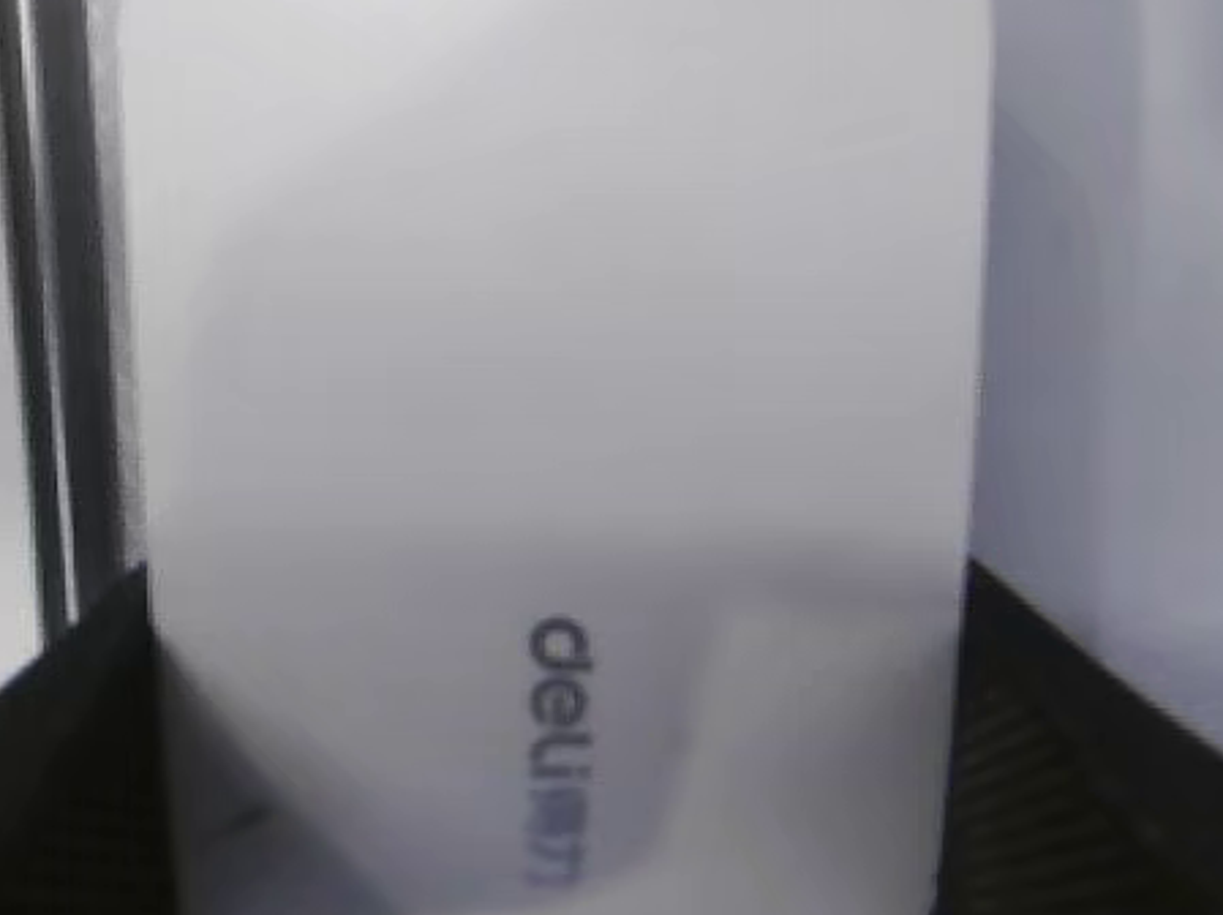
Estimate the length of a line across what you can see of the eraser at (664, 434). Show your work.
Real size ≈ 5.9 cm
Endpoints: (140, 434), (973, 434)
Size in the image = 973 − 140 = 833 px
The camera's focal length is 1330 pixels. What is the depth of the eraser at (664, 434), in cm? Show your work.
Depth = focal length × real size / size in the image = 1330 × 5.9 / 833 = 9.4 cm
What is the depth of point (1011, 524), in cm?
14.6
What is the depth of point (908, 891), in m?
0.104
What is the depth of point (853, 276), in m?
0.092
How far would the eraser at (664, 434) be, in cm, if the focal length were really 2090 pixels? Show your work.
Depth = focal length × real size / size in the image = 2090 × 5.9 / 833 = 14.8 cm
